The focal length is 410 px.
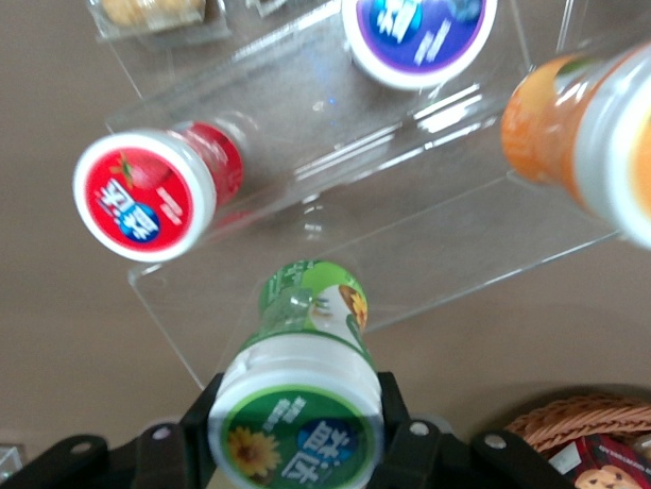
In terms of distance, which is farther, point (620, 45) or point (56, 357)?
point (56, 357)

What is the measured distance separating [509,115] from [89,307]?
1.266 ft

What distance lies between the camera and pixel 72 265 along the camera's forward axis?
37.2 cm

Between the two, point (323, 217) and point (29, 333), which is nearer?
point (323, 217)

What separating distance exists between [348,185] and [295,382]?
23.5 centimetres

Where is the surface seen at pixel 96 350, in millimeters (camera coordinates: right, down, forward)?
(-224, 104, 401)

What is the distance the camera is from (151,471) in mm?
86

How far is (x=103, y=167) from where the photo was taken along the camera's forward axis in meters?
0.167

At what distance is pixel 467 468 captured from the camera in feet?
0.315

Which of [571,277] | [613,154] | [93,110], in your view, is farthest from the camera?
[571,277]

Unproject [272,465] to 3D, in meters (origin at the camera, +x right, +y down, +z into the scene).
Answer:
(-0.016, 0.068, 0.126)

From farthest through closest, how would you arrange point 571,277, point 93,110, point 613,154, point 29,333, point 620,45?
point 29,333, point 571,277, point 93,110, point 620,45, point 613,154

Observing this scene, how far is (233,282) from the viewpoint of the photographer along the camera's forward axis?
37.0cm

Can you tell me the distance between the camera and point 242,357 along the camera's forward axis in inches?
5.09

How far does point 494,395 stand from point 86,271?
40.4 centimetres

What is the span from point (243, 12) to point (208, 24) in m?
0.028

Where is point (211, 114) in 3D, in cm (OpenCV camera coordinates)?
(-8.9, -10.2, 32.1)

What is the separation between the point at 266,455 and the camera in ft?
0.408

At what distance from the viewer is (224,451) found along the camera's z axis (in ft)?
0.406

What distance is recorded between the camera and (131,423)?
42.9 cm

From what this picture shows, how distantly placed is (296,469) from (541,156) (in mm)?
133

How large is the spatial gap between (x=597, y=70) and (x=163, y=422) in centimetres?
16.1
